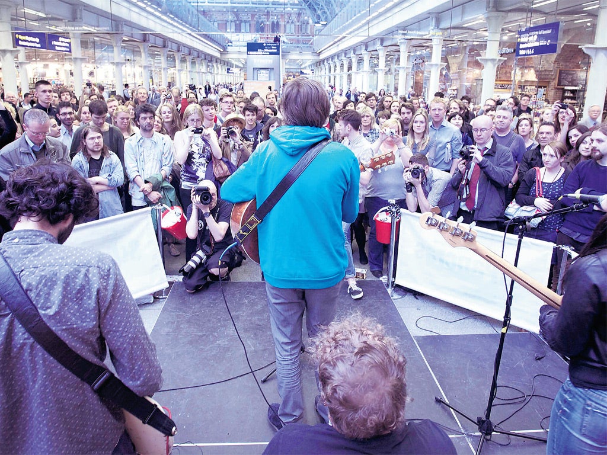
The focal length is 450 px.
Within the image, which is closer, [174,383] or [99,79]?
[174,383]

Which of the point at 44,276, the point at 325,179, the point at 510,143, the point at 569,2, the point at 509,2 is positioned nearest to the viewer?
the point at 44,276

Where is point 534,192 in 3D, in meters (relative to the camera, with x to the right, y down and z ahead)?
(2.10, -0.32, 4.11)

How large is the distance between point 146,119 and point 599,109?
21.8ft

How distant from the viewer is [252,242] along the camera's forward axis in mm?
2375

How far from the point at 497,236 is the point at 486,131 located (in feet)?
3.54

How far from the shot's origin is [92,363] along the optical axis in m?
1.35

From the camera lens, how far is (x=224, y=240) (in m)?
4.66

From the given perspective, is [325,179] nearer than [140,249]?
Yes

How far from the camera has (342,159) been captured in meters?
2.10

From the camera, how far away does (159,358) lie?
326cm

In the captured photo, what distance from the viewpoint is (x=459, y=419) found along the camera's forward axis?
2699 mm

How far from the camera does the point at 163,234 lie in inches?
221

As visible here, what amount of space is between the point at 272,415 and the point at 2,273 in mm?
1820

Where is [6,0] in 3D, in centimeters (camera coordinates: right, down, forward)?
(-768, -586, 1169)

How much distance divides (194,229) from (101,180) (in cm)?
104

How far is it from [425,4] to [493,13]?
2.36m

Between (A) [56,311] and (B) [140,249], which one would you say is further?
(B) [140,249]

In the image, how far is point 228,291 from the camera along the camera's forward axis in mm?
4430

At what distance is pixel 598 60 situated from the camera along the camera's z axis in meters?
9.03

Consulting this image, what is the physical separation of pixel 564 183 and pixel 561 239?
52 cm

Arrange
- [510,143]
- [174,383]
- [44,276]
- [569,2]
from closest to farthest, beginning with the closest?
[44,276] → [174,383] → [510,143] → [569,2]

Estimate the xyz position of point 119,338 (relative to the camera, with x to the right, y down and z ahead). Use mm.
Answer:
(-553, 334, 1358)
